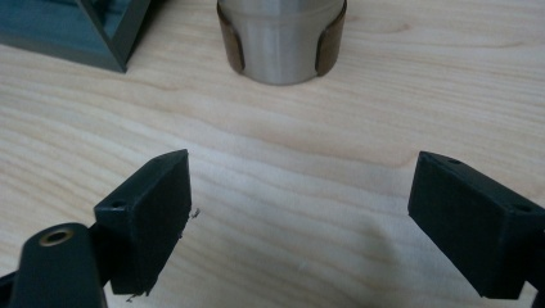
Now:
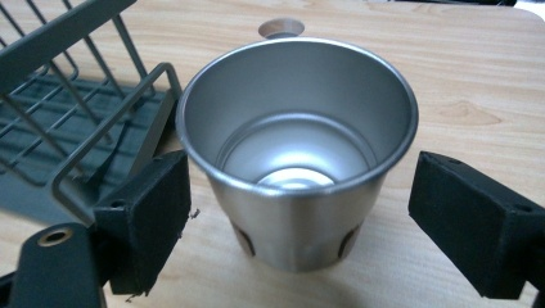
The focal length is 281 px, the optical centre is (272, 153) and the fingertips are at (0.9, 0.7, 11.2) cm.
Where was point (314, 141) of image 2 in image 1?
out of view
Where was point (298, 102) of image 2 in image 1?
out of view
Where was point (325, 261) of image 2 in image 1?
[304, 71]
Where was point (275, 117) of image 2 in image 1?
out of view
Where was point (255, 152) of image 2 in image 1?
out of view
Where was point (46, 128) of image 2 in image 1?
out of view
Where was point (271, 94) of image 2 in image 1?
out of view
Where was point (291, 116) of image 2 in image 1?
out of view
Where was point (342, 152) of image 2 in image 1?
out of view
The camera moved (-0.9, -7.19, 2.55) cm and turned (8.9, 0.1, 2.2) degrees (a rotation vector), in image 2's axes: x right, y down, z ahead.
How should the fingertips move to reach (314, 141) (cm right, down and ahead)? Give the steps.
In image 1: out of view, so can't triangulate
Depth: about 14.6 cm
Right of the camera = (x - centre x) * depth / focal length = (314 - 272) * 14.6 / 281 = 2.2 cm
Down from the camera = (y - centre y) * depth / focal length = (141 - 153) * 14.6 / 281 = -0.6 cm
Offset = (right, down, depth) - fingertips = (2.2, -0.6, 14.6) - (0.9, 0.7, 11.2) = (1.3, -1.3, 3.4) cm
Would the fingertips close on that exact spot? no
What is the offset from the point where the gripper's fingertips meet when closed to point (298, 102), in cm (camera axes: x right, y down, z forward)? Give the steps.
In image 1: out of view, so can't triangulate
Depth: about 13.5 cm
Right of the camera = (x - centre x) * depth / focal length = (298 - 272) * 13.5 / 281 = 1.2 cm
Down from the camera = (y - centre y) * depth / focal length = (102 - 153) * 13.5 / 281 = -2.5 cm
Offset = (right, down, depth) - fingertips = (1.2, -2.5, 13.5) - (0.9, 0.7, 11.2) = (0.3, -3.2, 2.3) cm
Would the fingertips close on that exact spot? no
